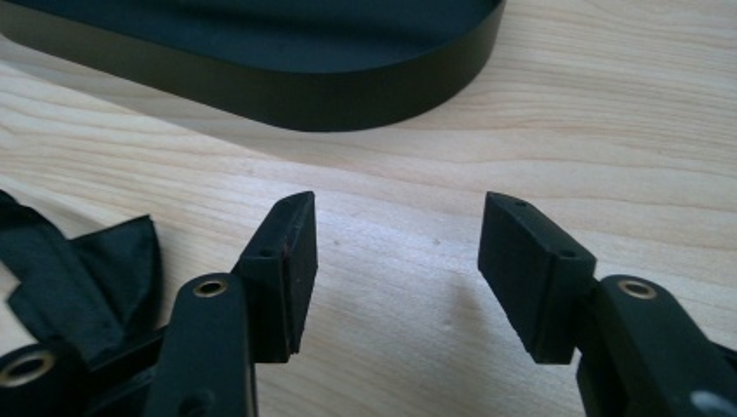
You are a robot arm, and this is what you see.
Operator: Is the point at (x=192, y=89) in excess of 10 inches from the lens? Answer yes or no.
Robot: no
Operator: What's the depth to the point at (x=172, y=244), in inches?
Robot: 5.2 inches
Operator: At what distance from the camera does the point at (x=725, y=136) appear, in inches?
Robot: 5.7 inches
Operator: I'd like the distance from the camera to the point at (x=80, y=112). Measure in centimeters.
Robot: 16.6 centimeters
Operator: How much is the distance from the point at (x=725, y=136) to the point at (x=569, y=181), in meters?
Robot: 0.067 meters
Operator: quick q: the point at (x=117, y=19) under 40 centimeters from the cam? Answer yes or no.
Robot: yes
